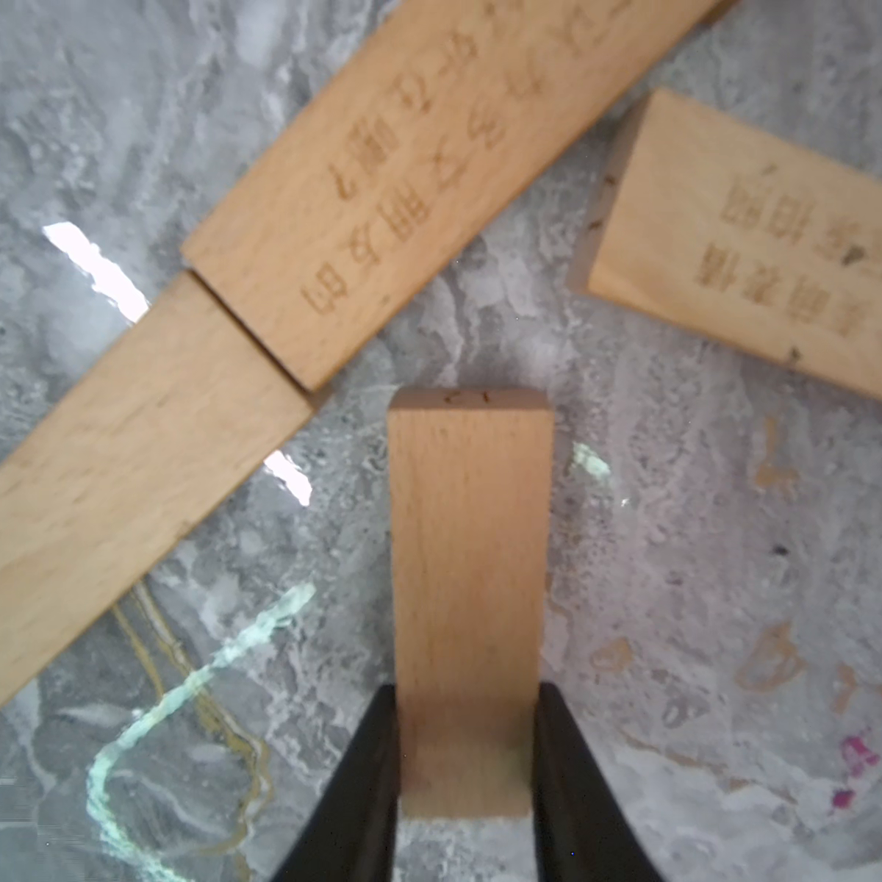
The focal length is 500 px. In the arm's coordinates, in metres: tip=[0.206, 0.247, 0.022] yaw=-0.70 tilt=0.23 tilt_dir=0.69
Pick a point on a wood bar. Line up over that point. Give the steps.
Wood bar: at (470, 597)
Going straight down, the gripper lands at: (463, 715)
Error right in the picture ~ 0.000 m
Error up in the picture ~ 0.029 m
Picture right, in the arm's axes = (cos(yaw), sin(yaw)) = (cos(-0.70), sin(-0.70)) = (0.765, -0.644)
Picture up, in the arm's axes = (-sin(yaw), cos(yaw)) = (0.644, 0.765)
Move = error right * picture right + error up * picture up = 0.000 * (0.765, -0.644) + 0.029 * (0.644, 0.765) = (0.019, 0.022) m
New position = tip + move = (0.206, 0.247) + (0.019, 0.022) = (0.225, 0.269) m
Length of the move = sqrt(0.019**2 + 0.022**2) = 0.029 m
Already lined up (within 0.02 m)? 0.029 >= 0.02, so no
